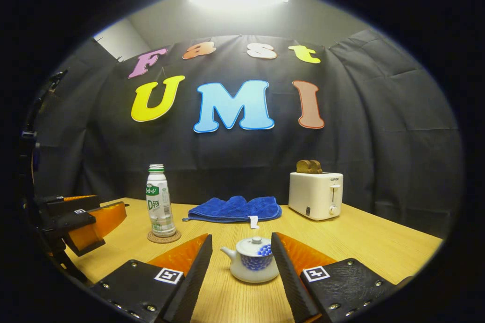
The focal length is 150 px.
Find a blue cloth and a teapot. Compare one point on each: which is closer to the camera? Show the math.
Blue cloth: at (235, 208), depth ~ 45.2 cm
Teapot: at (254, 266), depth ~ 15.8 cm
Compare the depths: 15.8 < 45.2
Closer to the camera: teapot
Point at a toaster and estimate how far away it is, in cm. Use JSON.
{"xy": [316, 195], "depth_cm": 37.3}
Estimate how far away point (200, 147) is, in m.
0.595
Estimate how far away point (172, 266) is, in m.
0.078
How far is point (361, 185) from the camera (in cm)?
46.5
